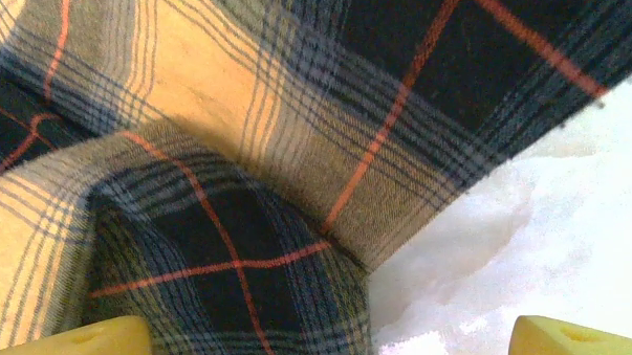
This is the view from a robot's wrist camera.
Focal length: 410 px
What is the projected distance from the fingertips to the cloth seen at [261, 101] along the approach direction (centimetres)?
3.1 cm
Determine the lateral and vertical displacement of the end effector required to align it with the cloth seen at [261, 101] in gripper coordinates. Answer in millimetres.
Left: 17 mm / up: 46 mm
